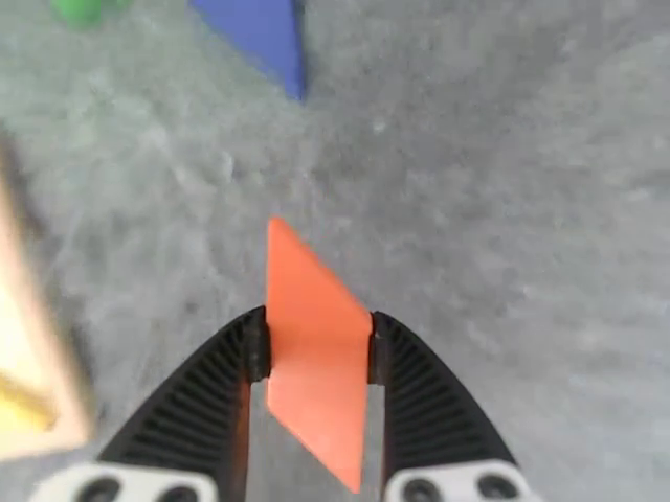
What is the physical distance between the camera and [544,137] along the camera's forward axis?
0.17 metres

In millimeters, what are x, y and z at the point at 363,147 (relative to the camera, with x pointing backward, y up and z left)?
(-171, 38, -7)

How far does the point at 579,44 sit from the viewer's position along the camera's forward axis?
16.5cm

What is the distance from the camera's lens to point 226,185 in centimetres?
17.3

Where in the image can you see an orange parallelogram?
(313, 366)

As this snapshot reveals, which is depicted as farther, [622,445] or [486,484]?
[622,445]

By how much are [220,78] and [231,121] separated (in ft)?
0.05

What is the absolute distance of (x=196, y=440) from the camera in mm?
82

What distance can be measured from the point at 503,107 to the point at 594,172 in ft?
0.14

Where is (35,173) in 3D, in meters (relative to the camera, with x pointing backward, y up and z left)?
(-0.171, 0.028, 0.112)

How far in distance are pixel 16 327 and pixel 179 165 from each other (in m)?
0.09

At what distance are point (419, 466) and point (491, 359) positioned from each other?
123 millimetres

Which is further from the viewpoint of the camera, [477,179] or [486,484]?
[477,179]

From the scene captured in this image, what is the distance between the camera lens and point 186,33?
16.2 cm

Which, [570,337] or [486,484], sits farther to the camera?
[570,337]

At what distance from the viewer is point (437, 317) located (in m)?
0.19

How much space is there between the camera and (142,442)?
0.262ft

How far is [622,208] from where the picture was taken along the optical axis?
17.9 cm
